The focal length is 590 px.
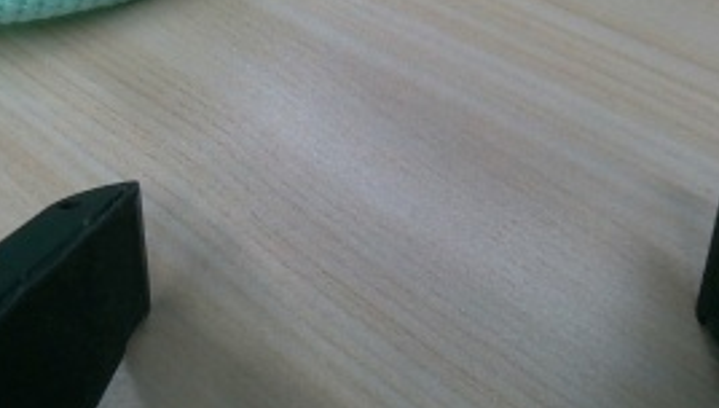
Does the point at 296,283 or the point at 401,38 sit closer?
the point at 296,283

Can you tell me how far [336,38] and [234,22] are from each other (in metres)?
0.023

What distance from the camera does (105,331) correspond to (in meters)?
0.071

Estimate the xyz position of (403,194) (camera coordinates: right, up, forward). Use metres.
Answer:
(0.008, 0.002, 0.108)

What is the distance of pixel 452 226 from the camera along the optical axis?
105mm

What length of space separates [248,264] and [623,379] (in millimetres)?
65

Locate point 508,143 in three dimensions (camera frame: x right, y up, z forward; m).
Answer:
(0.029, 0.012, 0.112)

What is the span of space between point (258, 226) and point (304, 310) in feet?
0.057

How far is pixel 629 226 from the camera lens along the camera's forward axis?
0.344 ft

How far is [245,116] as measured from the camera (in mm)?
114

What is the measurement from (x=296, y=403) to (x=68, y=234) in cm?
4.6

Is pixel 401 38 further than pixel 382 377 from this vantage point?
Yes

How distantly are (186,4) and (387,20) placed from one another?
0.146 ft

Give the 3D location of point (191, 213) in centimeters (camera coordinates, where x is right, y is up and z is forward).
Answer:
(-3.0, -0.2, 10.7)

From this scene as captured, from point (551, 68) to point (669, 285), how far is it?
0.156 ft

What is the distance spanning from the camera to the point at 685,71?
118mm

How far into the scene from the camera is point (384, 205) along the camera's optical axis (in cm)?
10.7

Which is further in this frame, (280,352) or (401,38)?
(401,38)

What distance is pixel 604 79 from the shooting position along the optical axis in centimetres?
11.7

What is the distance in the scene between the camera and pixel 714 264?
8.2 cm

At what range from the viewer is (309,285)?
0.101m
